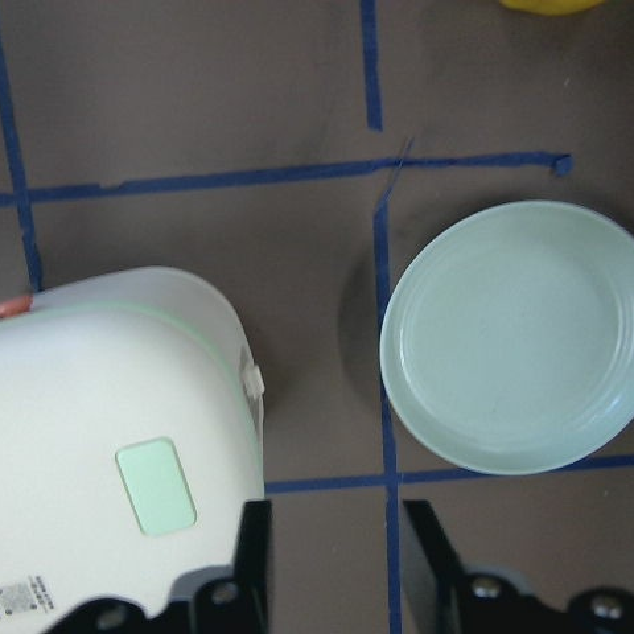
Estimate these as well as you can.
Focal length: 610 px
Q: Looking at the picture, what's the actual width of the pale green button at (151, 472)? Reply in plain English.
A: The pale green button at (151, 472) is roughly 2.5 centimeters across.
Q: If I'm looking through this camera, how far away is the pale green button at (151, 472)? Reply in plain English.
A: The pale green button at (151, 472) appears at a camera distance of 26.5 centimeters.
